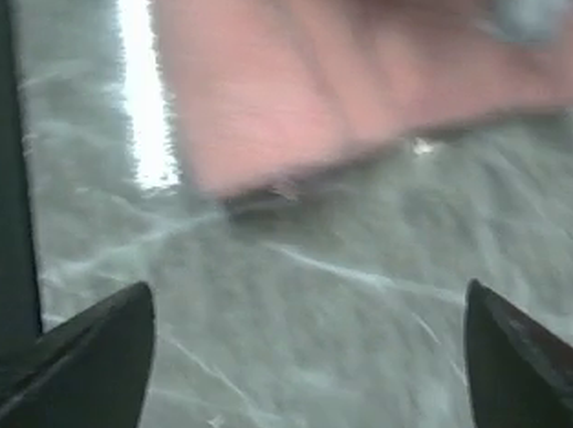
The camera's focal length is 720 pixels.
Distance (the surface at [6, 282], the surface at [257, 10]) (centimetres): 16.8
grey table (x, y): [335, 401]
